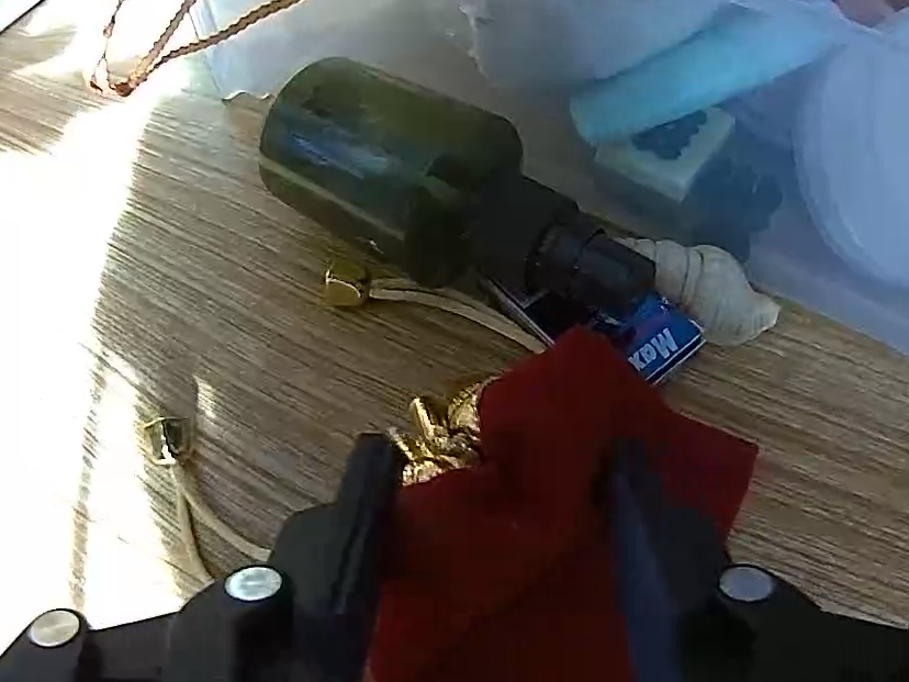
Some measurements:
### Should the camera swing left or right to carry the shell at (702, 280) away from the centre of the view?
left

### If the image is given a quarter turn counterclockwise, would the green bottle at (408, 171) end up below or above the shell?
below

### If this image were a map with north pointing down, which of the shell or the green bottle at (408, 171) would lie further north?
the shell

